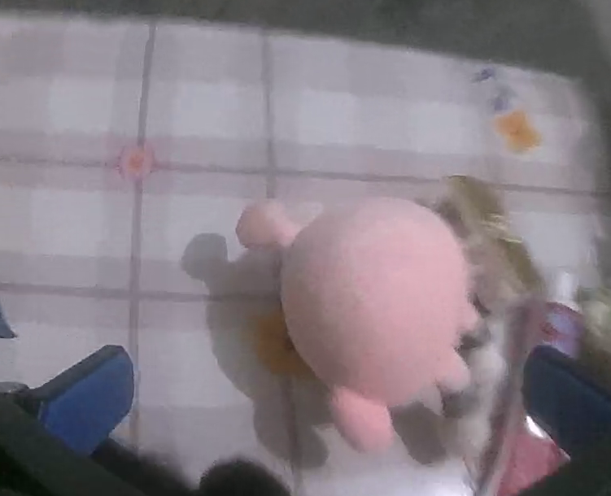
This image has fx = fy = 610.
Q1. What's the depth of pixel column 325, row 0 in this frame? Tell me briefly.
A1. It's 1081 mm away.

Q2. Which sits in front relative to the camera, the pink plush toy at column 373, row 298 or the checked floor mat at column 194, row 111? Tell me briefly.
A2. Going with the pink plush toy.

Q3. Now determine: pixel column 181, row 462 or pixel column 252, row 144, which is farther from the camera? Tell me briefly.
A3. Looks like pixel column 252, row 144.

Q4. How much distance separates the camera from pixel column 287, row 351? Tell me briefly.
A4. Looks like 290 mm.

Q5. Can you tell how far pixel column 549, row 155 is from the camera? Tell me briefly.
A5. Around 393 mm.

